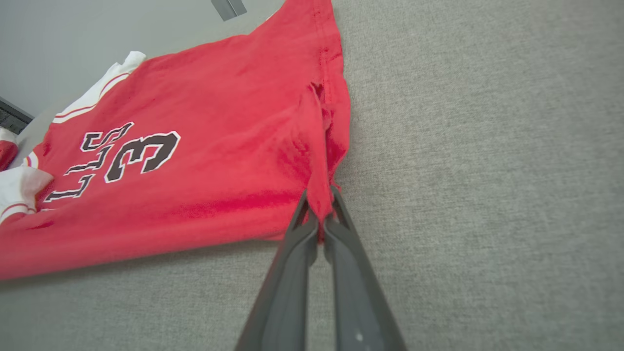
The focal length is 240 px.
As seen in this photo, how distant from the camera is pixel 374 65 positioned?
17.2 centimetres

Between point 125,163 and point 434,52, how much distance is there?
25.6 cm

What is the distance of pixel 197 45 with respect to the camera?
0.280m

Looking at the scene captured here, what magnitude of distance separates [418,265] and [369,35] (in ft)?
0.574

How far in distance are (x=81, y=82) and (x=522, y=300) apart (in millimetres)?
1212

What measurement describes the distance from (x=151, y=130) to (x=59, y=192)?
116mm

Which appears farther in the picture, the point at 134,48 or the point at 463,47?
the point at 134,48

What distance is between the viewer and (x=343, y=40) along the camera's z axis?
20.0cm

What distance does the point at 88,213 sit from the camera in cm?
17.2

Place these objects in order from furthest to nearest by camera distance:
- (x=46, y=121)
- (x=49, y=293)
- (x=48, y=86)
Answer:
(x=48, y=86) > (x=46, y=121) > (x=49, y=293)

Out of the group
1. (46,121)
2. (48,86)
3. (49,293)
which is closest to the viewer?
(49,293)

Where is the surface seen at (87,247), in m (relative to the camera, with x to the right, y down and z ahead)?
(-0.150, 0.048, 0.156)

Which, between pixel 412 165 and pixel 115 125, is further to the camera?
pixel 115 125

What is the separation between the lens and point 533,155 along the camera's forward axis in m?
0.111

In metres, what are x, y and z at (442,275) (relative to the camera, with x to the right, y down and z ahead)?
(0.056, 0.043, 0.102)

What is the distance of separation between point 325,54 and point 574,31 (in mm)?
157

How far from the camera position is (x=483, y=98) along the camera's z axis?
132mm

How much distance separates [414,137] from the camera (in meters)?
0.135

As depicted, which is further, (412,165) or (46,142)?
(46,142)

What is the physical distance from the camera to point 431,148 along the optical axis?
128mm

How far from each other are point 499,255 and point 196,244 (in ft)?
0.499

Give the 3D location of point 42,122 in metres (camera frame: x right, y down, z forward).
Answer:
(-0.474, -0.094, 0.400)

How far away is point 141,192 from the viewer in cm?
16.1
